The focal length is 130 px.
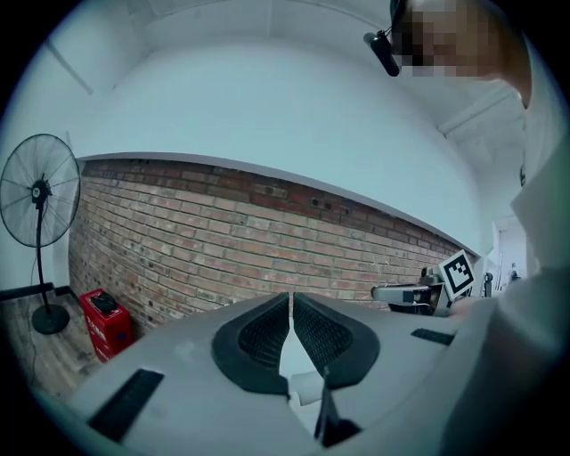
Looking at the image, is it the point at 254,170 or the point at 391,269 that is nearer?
the point at 254,170

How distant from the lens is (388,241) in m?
0.74

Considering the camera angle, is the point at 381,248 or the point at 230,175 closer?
the point at 230,175

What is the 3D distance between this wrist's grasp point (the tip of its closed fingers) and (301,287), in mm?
587

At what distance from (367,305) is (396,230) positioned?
0.53 m

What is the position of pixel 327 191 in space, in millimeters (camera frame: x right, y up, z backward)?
(200, 183, -639)

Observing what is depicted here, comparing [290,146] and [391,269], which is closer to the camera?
[290,146]

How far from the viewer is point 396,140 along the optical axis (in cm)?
66.8

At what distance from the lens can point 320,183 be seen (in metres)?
0.58

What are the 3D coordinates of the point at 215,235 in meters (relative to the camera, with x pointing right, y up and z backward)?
(-0.344, -0.037, -0.600)

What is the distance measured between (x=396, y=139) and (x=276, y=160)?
2.864ft

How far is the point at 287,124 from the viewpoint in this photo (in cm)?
55.2

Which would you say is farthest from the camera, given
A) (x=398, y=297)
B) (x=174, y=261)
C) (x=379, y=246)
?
(x=379, y=246)

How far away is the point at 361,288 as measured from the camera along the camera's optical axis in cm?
68.8

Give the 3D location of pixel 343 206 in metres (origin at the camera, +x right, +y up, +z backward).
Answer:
(0.312, 0.120, -0.708)

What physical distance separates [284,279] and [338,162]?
2.030 feet

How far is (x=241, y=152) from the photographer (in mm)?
511

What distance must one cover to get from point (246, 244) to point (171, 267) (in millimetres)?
425

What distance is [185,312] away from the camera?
54.1 cm

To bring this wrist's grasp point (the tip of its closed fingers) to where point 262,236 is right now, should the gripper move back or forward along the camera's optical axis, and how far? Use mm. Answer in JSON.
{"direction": "forward", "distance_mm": 523}

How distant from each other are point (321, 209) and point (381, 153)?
0.51 metres

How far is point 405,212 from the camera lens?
0.63 m

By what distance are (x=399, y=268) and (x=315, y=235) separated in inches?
26.45

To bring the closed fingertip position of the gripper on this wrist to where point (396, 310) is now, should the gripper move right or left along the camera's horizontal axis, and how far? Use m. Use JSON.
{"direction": "right", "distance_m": 0.198}

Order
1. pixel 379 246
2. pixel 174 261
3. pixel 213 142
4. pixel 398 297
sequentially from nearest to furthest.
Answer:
pixel 398 297, pixel 213 142, pixel 174 261, pixel 379 246

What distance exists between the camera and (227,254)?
23.71 inches

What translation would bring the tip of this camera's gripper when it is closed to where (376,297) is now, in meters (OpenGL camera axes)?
(0.159, -0.078, -0.098)
